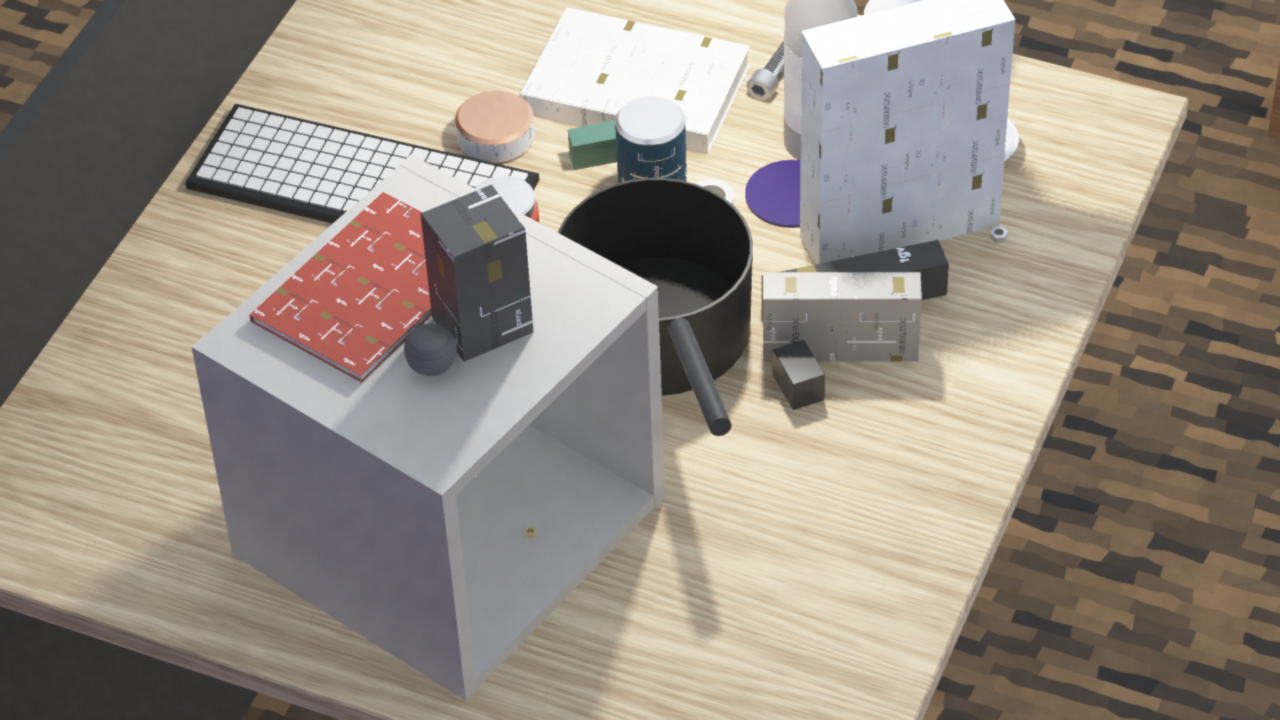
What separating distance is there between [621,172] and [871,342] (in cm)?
34.4

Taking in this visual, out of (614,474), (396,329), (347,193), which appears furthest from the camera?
(347,193)

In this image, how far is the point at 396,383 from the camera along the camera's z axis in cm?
284.4

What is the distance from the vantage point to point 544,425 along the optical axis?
3.163 meters

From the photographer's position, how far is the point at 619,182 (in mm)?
3392

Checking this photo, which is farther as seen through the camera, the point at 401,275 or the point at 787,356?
the point at 787,356

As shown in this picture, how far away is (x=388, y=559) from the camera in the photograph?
289.6 cm

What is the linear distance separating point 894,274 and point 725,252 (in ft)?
0.638

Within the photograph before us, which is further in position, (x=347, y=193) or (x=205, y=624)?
(x=347, y=193)

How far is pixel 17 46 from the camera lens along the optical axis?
16.305 feet

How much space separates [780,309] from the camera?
319.2cm

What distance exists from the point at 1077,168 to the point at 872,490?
50.5cm

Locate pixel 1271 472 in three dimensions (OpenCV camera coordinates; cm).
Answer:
(85.3, 15.2, 431.8)

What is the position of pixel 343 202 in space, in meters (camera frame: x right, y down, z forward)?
(-0.315, -0.168, 3.399)

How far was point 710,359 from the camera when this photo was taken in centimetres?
320.7

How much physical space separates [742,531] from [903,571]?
16.2cm

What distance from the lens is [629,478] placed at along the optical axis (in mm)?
3123
